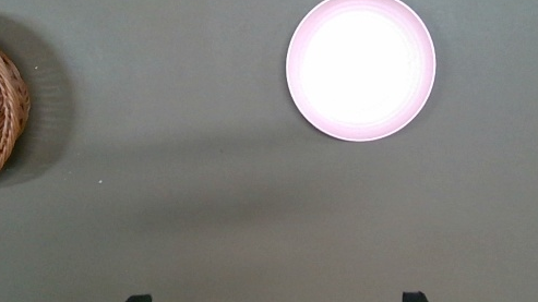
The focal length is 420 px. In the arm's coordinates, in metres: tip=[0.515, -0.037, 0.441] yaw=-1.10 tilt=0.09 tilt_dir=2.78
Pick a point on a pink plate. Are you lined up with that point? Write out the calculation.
Pink plate: at (360, 66)
Spot straight below the gripper: (315, 134)
Offset right in the picture ≈ 0.063 m
Offset up in the picture ≈ 0.095 m
Picture right, in the arm's axes = (cos(yaw), sin(yaw)) = (cos(-1.10), sin(-1.10)) = (0.454, -0.891)
Picture up, in the arm's axes = (-sin(yaw), cos(yaw)) = (0.891, 0.454)
Move = offset right × picture right + offset up × picture up = 0.063 × (0.454, -0.891) + 0.095 × (0.891, 0.454) = (0.113, -0.013) m
Goal = tip + move = (0.515, -0.037) + (0.113, -0.013) = (0.628, -0.050) m
Length of the move = √(0.113² + (-0.013)²) = 0.114 m
Lined up (within 0.02 m)? 0.114 ≥ 0.02, so no
